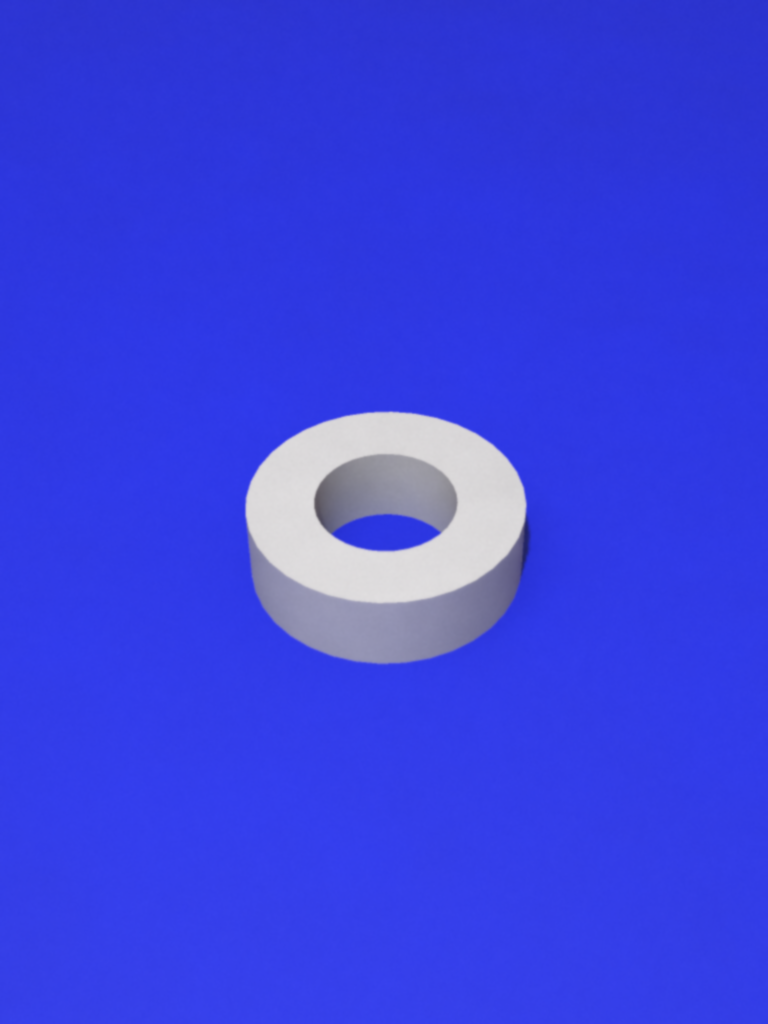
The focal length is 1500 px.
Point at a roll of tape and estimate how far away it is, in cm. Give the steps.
Position in the image: (390, 586)
Edge pixels: (248, 538), (523, 538)
Span in the image = 523 - 248 = 275 px
Real span ~ 6.0 cm
Distance = focal length * real span / span in the image = 1500 * 6.0 / 275 = 32.7 cm
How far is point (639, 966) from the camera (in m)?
0.27
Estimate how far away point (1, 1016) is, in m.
0.26
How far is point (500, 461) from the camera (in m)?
0.34
